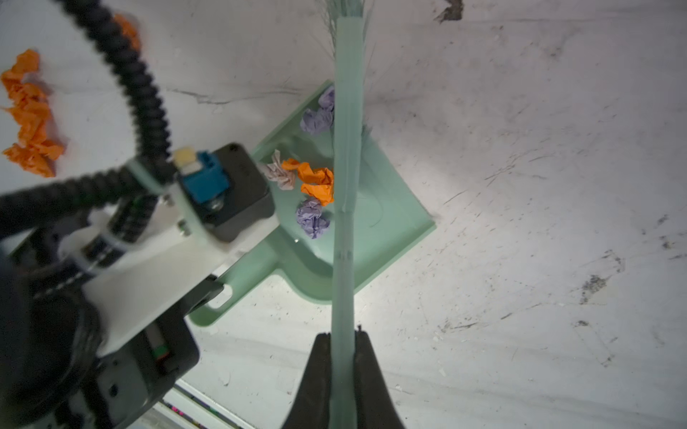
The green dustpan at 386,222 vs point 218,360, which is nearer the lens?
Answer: Looks like the green dustpan at 386,222.
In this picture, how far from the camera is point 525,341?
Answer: The camera is 0.226 m from point 525,341.
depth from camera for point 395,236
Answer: Roughly 0.219 m from the viewpoint.
